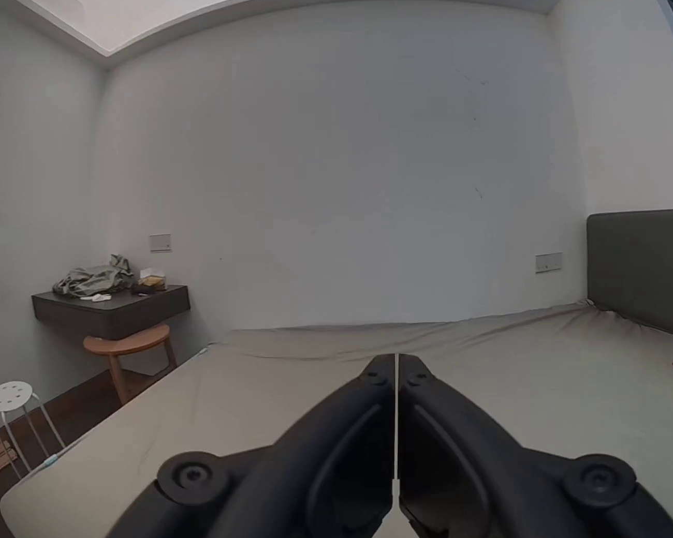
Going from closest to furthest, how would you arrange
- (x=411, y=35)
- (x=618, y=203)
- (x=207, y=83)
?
(x=618, y=203)
(x=411, y=35)
(x=207, y=83)

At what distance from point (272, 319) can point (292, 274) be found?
0.895ft

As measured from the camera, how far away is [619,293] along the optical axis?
37.27 inches

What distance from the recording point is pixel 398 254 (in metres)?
1.406

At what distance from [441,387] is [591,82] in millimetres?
1813

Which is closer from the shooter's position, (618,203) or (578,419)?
(578,419)

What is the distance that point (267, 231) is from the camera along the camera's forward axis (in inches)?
58.73

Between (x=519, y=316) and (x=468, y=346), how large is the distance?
421 mm

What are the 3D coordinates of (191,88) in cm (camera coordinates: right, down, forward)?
(-94.3, -103.8, 145.5)

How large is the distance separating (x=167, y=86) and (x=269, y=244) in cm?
127.3

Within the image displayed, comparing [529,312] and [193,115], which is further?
[193,115]

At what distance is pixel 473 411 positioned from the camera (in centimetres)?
6.7

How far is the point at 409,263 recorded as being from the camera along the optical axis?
4.606ft

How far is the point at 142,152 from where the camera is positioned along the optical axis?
61.47 inches

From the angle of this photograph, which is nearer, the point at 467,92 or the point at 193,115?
the point at 467,92

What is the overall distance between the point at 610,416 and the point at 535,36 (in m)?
1.976

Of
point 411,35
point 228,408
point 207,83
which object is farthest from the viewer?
point 207,83

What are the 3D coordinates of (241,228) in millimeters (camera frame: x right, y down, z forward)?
(-506, -201, 1513)

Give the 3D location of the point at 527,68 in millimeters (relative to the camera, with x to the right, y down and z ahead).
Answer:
(1036, -1131, 1143)

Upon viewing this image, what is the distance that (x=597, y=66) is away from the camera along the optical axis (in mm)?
820

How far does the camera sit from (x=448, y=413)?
69 mm

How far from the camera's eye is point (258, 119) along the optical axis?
1.418m

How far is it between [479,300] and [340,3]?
6.150 ft
